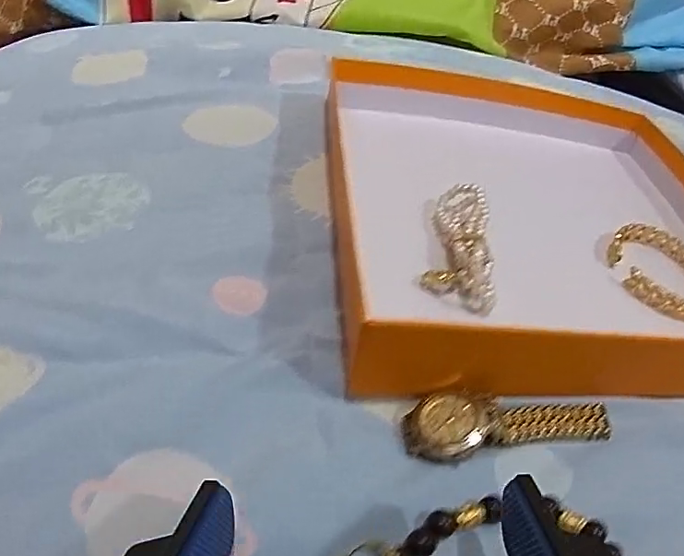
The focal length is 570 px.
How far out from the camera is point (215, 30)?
1.320 ft

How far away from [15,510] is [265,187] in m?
0.168

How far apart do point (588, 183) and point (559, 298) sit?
0.116m

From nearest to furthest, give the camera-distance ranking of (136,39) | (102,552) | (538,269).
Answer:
(102,552) → (538,269) → (136,39)

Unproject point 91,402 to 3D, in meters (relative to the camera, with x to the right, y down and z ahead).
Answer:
(-0.075, 0.036, 0.155)

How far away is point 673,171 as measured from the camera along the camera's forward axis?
297mm

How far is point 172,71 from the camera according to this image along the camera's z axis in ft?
1.096

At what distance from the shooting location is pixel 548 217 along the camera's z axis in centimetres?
26.3

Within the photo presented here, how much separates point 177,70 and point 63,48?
4.68 inches

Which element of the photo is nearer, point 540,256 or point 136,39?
point 540,256

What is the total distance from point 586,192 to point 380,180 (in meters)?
0.118

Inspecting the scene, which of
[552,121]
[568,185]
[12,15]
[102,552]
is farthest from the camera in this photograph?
[12,15]

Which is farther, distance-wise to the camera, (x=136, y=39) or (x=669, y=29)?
(x=669, y=29)

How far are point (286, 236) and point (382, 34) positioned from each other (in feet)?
0.985

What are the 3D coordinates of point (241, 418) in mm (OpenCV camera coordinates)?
(-29, 40, 159)

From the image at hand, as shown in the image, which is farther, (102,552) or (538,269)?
(538,269)

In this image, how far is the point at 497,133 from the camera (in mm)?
323

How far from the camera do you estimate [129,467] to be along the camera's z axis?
0.464 ft

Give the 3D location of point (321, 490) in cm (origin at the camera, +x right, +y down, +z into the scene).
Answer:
(-0.6, 5.7, 14.4)

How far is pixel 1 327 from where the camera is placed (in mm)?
172

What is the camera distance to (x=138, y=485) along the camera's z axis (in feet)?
0.452

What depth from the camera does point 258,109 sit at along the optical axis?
30.6cm

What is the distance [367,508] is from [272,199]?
0.470 ft
